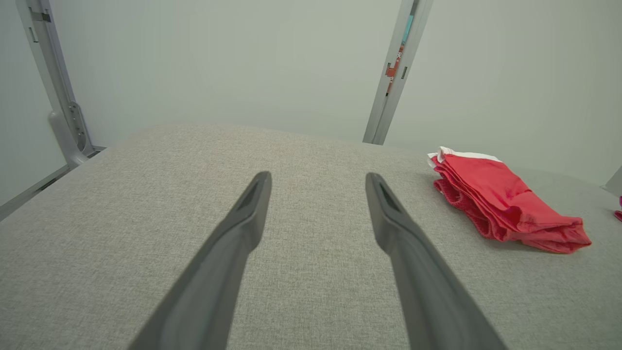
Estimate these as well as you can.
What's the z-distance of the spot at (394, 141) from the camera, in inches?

32.1

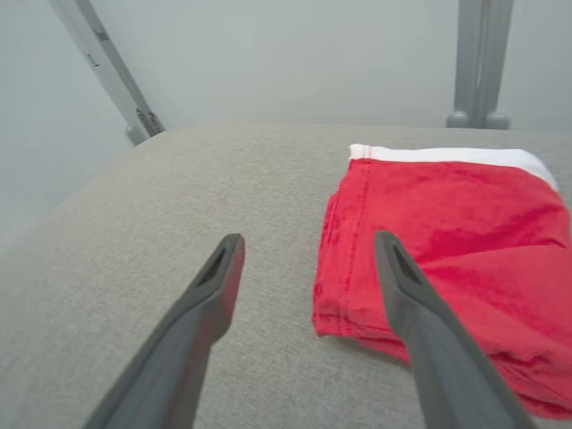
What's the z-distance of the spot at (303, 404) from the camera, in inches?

7.6

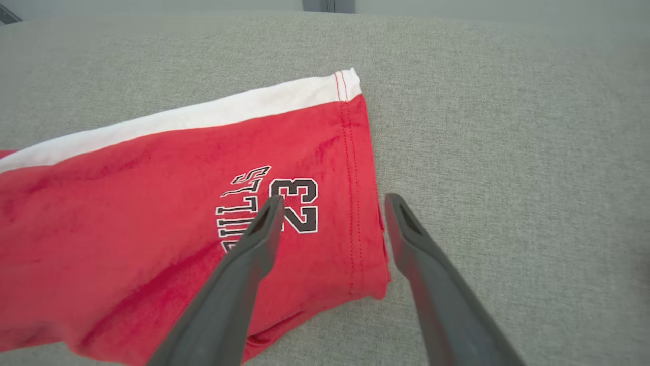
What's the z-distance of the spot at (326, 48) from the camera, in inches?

8.9

